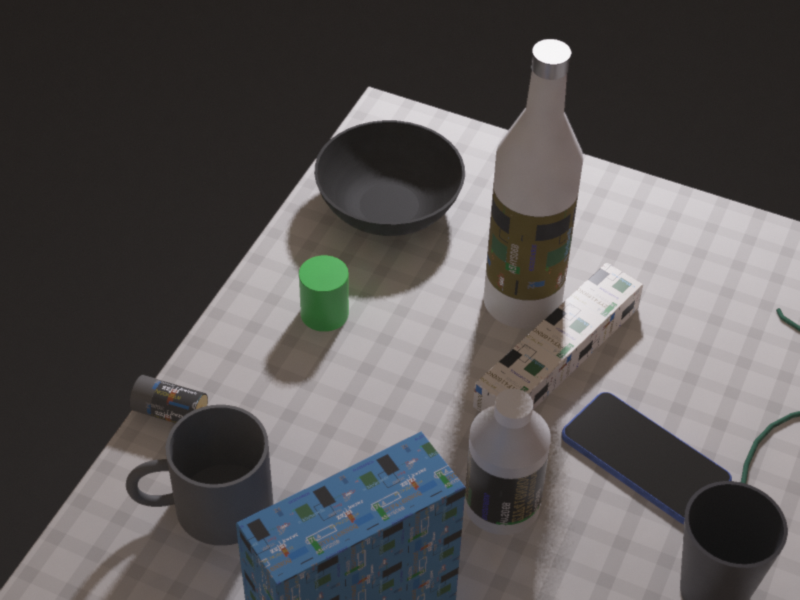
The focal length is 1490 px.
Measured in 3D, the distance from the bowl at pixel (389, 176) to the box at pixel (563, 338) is 0.29m.
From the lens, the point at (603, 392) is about 1.35m away.
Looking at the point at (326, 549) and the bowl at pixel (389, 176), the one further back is the bowl at pixel (389, 176).
